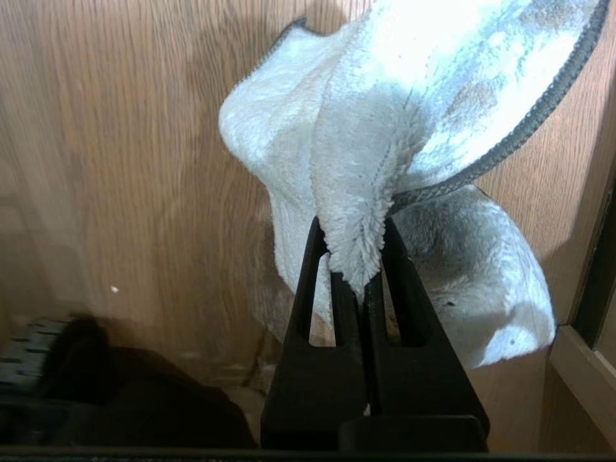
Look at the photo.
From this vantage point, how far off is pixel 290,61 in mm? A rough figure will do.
Estimated at 198 mm.

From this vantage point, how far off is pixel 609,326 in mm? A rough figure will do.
Estimated at 437 mm.

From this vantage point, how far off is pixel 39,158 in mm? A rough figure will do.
Estimated at 477 mm.

